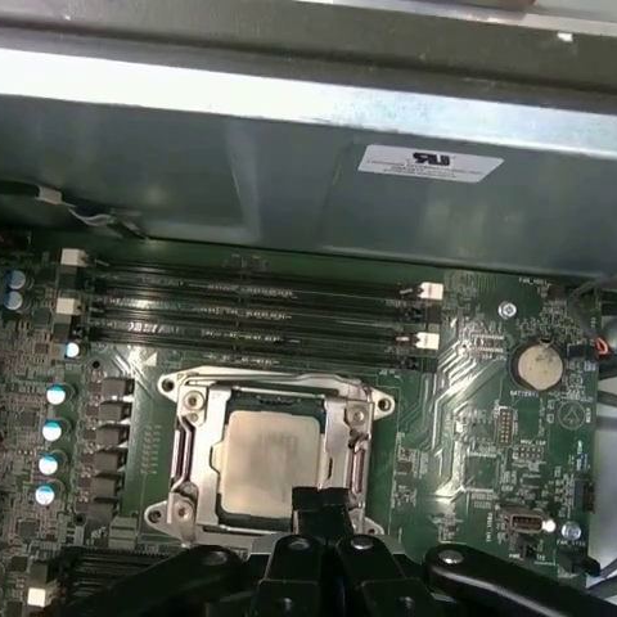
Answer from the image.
What depth does the camera see the cpu cover at? Round it. around 21 centimetres
Estimate the coin battery's real width, not how big it looks in the image. Round it. around 2 centimetres
